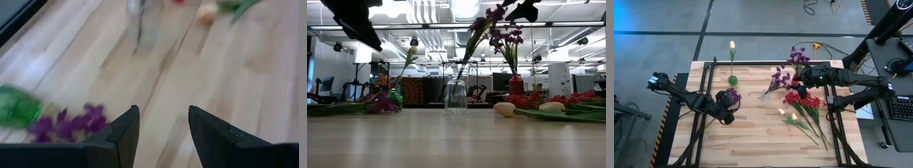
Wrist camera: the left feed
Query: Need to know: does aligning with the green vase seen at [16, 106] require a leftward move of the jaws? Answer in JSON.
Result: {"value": true}
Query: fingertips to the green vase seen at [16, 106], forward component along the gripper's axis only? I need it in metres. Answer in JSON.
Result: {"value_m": 0.113}
